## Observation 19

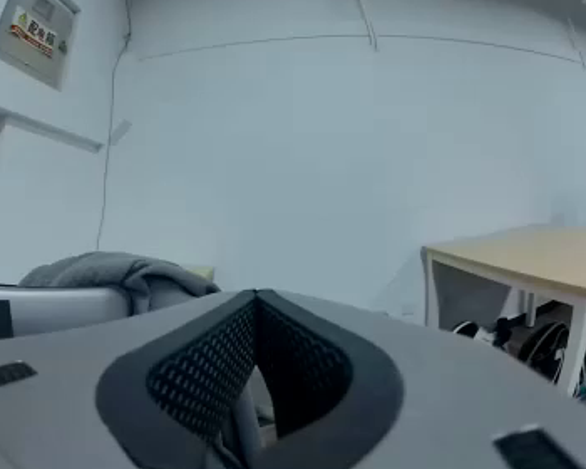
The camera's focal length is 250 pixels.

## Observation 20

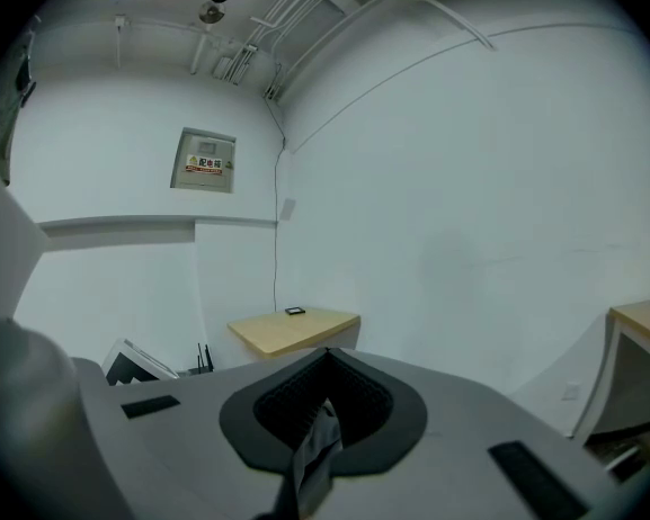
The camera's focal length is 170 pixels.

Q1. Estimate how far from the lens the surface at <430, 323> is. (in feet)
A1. 2.1 feet.

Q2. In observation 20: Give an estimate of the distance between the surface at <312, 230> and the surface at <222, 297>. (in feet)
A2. 2.5 feet.

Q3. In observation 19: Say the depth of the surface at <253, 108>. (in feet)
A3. 4.0 feet.

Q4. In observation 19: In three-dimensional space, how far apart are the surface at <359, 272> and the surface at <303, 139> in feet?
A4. 2.5 feet.

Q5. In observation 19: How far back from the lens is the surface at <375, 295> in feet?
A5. 4.6 feet.

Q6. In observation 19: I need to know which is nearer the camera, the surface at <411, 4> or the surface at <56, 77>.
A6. The surface at <56, 77>.

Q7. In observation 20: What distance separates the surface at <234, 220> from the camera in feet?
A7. 3.7 feet.

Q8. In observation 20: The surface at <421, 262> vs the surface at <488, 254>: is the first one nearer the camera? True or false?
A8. False.

